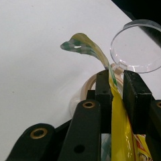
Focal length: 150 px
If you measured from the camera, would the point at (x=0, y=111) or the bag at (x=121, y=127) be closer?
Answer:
the bag at (x=121, y=127)
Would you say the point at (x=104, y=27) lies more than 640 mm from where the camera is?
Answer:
no
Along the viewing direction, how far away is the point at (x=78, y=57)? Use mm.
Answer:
around 326 mm
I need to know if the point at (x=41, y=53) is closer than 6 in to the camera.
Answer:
no
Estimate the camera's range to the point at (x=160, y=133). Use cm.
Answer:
around 5.9 cm
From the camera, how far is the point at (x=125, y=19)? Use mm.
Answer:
around 424 mm
